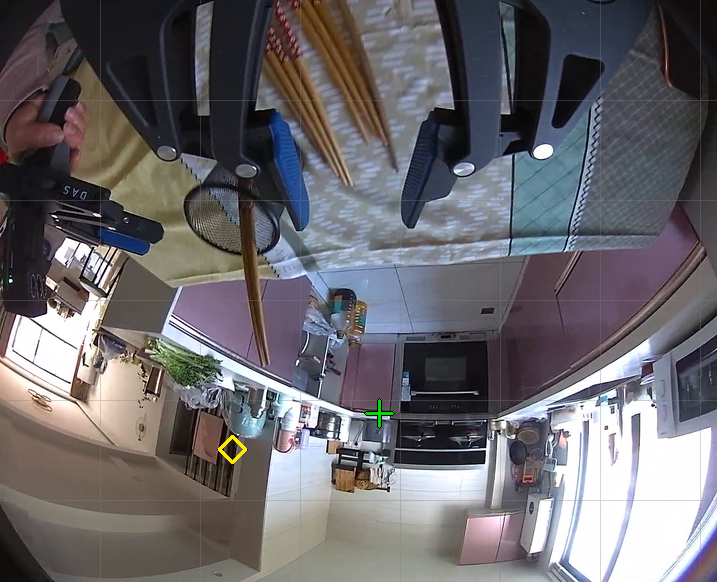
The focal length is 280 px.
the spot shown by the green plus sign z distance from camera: 2.1 m.
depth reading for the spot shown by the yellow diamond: 2.9 m.
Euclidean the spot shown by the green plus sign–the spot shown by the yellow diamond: 2.2 m.
